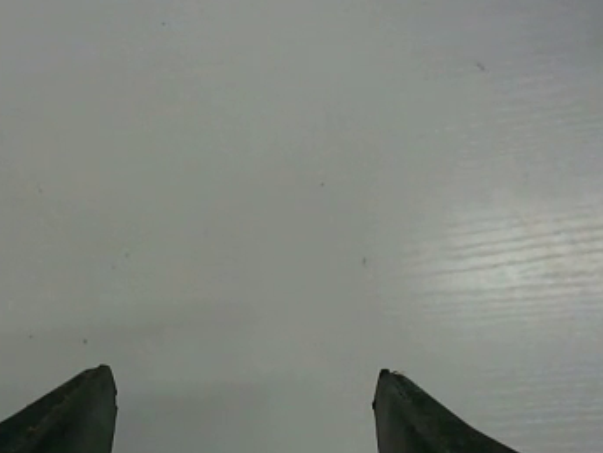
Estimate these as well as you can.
Estimate the distance from the camera to point [539, 284]. Tell me briefly. -> 0.279 m, roughly.
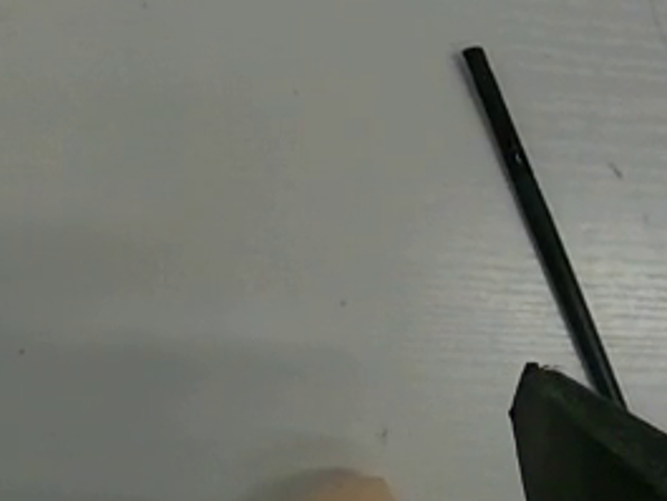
Estimate the distance from the camera to point [562, 230]. Tell me briefly. -> 0.267 m, roughly.
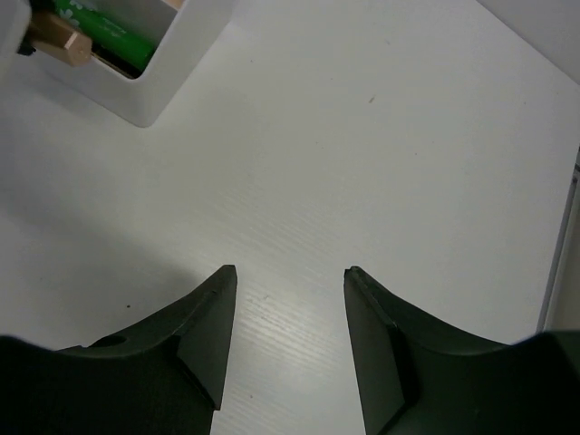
Estimate the distance from the camera to point [547, 280]. Tell me briefly. -> 0.393 m, roughly.
